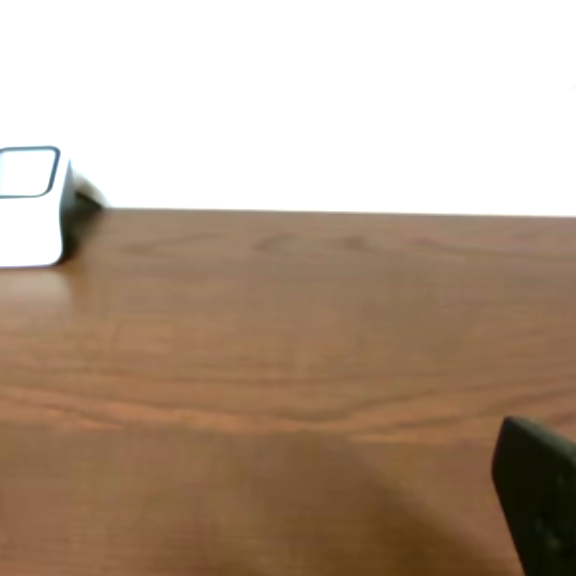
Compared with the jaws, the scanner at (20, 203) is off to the left.
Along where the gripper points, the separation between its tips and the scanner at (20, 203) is 39 cm.
